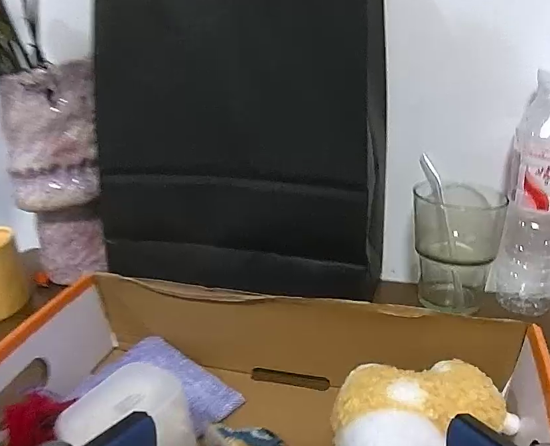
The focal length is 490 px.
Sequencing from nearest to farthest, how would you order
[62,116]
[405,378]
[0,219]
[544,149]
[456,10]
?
[405,378] < [544,149] < [456,10] < [62,116] < [0,219]

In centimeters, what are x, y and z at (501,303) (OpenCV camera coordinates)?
(21.8, 7.2, 43.6)

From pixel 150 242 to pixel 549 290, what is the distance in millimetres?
382

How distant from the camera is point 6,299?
0.463 m

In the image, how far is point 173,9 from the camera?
1.263ft

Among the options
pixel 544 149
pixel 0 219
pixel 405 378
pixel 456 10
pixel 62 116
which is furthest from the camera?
pixel 0 219

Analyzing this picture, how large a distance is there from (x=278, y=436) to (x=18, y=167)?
375mm

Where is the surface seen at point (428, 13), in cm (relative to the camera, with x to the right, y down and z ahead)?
(13.7, -19.9, 41.5)

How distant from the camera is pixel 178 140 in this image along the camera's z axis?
1.371 feet

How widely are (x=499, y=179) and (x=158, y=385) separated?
373 mm

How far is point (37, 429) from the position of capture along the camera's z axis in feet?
0.764

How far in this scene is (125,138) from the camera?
1.420 ft

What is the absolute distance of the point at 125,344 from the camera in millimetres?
396

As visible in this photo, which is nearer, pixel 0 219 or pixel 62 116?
pixel 62 116

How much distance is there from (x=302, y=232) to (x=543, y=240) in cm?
21.6

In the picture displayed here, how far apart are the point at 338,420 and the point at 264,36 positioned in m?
0.278

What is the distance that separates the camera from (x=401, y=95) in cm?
45.2

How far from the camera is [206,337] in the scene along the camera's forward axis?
1.198ft

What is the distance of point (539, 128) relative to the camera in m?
0.377

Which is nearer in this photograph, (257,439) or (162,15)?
(257,439)

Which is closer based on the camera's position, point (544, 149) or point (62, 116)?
point (544, 149)

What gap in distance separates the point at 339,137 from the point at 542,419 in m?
0.237

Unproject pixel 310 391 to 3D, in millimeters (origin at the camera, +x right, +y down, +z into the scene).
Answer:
(25, 121, 339)
